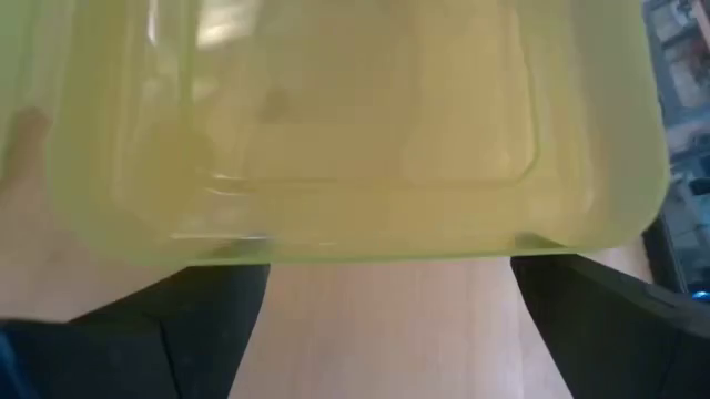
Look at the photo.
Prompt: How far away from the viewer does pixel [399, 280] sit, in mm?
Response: approximately 165 mm

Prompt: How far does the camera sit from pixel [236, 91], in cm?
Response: approximately 14.6 cm

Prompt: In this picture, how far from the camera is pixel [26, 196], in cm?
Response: approximately 9.6 cm

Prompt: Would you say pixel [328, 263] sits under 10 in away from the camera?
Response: yes

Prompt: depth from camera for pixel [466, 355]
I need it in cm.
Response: approximately 17.5 cm

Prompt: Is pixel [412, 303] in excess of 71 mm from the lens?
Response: yes

